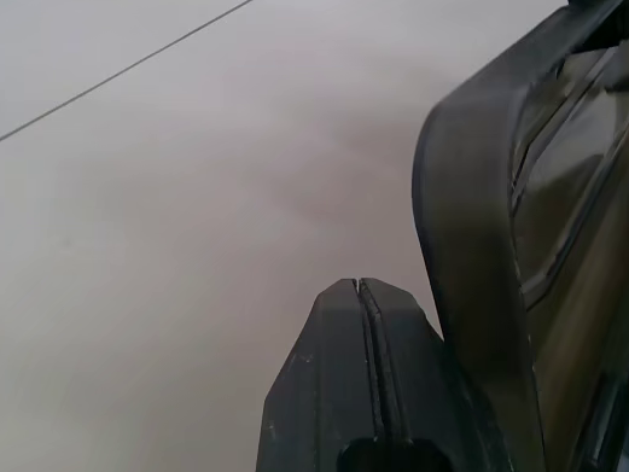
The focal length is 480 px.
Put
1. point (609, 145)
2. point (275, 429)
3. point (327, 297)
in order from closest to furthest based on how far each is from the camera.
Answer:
point (275, 429), point (327, 297), point (609, 145)

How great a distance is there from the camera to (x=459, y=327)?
0.223 ft

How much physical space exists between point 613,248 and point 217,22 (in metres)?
0.19

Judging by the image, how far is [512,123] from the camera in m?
0.07

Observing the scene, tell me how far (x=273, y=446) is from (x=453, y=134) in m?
0.05

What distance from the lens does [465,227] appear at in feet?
0.21

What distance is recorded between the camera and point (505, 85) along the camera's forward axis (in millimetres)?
72

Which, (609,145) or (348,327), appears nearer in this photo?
(348,327)

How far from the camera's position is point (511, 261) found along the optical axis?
65mm

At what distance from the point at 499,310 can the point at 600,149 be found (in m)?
0.12

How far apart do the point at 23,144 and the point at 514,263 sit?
15.8cm

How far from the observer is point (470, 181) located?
64mm

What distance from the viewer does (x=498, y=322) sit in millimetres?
67

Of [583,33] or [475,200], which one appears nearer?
[475,200]

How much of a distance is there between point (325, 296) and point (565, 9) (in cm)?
8.3

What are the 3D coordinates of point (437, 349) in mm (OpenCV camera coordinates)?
(18, 17, 70)

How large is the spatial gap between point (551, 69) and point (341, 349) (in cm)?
5.8

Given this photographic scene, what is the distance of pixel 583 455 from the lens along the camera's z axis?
0.359ft

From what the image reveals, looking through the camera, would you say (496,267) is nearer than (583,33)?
Yes

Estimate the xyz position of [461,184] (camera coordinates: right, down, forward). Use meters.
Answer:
(0.020, -0.007, 0.064)

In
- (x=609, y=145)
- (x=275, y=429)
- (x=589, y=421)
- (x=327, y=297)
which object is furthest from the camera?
(x=609, y=145)

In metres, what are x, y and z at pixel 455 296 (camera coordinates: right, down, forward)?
(0.020, 0.009, 0.067)

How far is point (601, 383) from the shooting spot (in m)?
0.12
